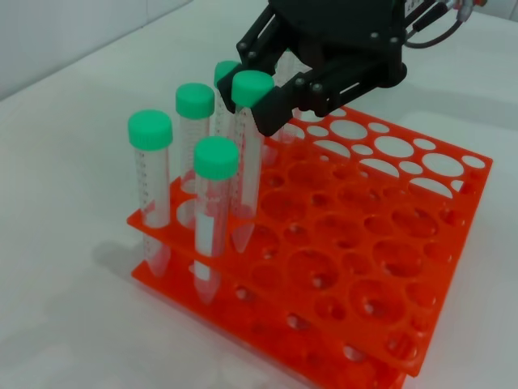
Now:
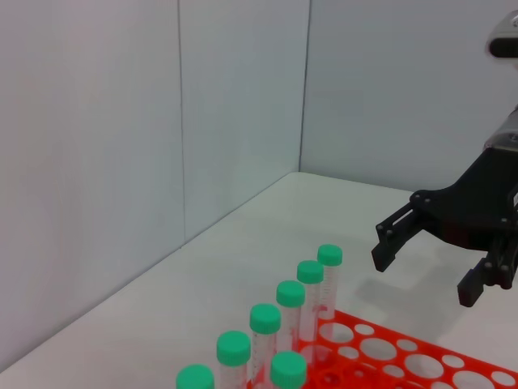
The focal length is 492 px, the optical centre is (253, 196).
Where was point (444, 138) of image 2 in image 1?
out of view
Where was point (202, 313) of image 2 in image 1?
[166, 92]
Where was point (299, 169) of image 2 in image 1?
out of view
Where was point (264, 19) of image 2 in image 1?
out of view
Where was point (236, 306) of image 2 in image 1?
hidden
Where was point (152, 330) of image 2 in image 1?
[111, 104]
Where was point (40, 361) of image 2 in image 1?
out of view
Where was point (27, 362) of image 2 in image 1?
out of view
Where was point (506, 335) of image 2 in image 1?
[478, 134]
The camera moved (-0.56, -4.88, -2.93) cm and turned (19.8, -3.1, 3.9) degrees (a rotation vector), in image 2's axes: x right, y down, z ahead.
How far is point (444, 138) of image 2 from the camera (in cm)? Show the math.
Match in image 1: out of view, so can't triangulate
Depth ≈ 82.8 cm
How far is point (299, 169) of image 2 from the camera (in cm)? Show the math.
Match in image 1: out of view, so can't triangulate
Depth ≈ 96.7 cm
